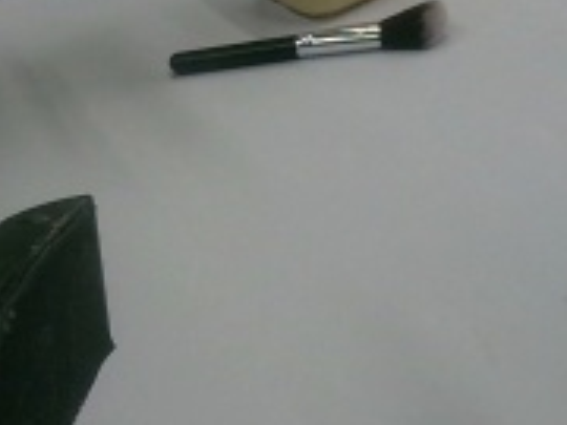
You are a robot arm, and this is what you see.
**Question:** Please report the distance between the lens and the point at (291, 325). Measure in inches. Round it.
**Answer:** approx. 9 inches

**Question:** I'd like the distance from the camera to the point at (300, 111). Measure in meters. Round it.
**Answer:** approx. 0.35 meters

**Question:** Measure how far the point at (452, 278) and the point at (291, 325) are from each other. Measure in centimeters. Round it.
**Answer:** approx. 6 centimeters

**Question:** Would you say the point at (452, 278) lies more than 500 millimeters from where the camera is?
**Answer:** nope

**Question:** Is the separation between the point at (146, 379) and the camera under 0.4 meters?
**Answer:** yep

